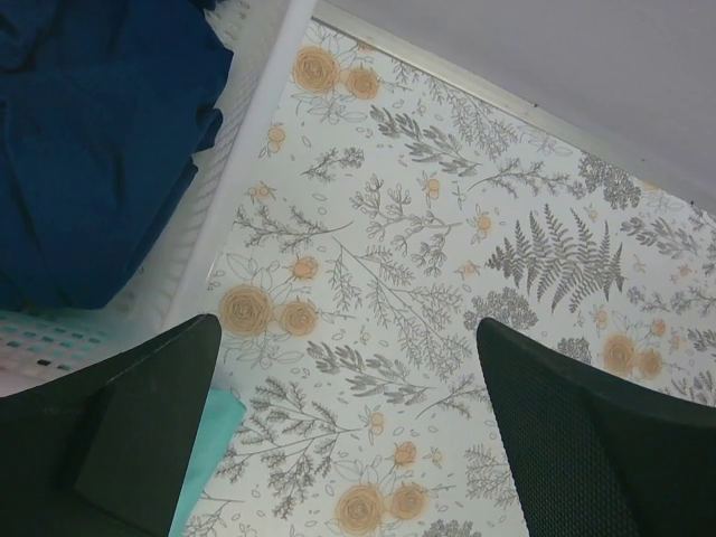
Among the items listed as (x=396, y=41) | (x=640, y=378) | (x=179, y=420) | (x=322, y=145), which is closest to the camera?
(x=179, y=420)

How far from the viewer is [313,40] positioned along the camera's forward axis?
1.172 feet

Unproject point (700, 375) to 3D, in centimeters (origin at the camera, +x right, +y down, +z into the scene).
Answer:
(36.7, 10.7, 45.2)

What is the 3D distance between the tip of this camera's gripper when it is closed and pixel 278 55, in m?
0.170

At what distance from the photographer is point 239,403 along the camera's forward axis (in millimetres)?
301

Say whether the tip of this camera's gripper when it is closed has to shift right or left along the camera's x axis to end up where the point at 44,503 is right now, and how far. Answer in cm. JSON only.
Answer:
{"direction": "left", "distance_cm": 4.6}

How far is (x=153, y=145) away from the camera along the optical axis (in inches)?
10.57

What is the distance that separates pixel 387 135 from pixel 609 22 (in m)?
0.182

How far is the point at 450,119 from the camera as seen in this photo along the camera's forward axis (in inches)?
15.28

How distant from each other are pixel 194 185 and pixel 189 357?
20.0 cm

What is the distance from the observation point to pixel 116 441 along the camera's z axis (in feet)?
0.283

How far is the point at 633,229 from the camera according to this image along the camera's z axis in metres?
0.439

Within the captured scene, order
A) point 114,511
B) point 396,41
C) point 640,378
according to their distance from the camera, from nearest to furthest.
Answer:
point 114,511 < point 396,41 < point 640,378

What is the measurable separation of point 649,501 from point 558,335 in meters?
0.374

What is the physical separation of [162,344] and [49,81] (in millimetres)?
262

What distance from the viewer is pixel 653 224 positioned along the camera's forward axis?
17.58 inches

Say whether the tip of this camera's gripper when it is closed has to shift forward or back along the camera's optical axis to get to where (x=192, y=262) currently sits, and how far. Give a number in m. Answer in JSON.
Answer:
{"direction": "forward", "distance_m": 0.075}

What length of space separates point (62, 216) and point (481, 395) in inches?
13.33

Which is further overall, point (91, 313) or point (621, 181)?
point (621, 181)

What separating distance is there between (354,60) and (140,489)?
35.5 centimetres

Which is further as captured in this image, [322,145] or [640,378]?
[640,378]

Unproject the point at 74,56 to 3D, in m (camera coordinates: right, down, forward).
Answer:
(-0.186, -0.146, 0.294)

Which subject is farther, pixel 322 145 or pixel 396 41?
pixel 396 41

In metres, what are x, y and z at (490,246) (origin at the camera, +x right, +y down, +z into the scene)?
(0.126, -0.023, 0.391)

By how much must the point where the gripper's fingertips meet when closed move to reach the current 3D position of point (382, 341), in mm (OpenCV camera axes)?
(28, 38, 209)

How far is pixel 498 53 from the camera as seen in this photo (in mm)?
383

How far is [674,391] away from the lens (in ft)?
1.446
